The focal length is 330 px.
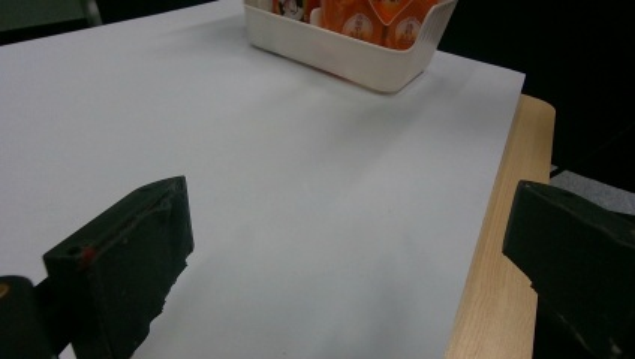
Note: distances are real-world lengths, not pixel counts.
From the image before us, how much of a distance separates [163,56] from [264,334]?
345 millimetres

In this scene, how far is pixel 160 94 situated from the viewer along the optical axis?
30.8cm

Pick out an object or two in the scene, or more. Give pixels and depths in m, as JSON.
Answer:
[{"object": "white plastic basket", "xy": [352, 57], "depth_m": 0.346}]

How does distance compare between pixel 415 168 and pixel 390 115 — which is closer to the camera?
pixel 415 168

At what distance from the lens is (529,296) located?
0.662ft

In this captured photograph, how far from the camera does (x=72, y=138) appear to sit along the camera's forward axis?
0.808 feet

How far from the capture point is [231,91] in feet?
1.072

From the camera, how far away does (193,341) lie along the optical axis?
0.147 meters

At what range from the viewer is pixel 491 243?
0.760 feet

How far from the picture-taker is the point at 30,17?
1.355m

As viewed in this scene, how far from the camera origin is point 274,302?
16.6 cm

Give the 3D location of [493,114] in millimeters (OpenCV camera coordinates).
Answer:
(193, -72, 355)

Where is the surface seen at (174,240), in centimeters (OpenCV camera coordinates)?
(-3.6, 1.5, 8.2)

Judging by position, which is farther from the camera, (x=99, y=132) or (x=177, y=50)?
(x=177, y=50)

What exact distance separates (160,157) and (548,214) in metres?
0.238

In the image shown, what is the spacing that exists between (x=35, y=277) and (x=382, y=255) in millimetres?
184

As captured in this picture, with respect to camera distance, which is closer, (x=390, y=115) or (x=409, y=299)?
(x=409, y=299)

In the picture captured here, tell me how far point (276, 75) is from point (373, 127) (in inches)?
5.39
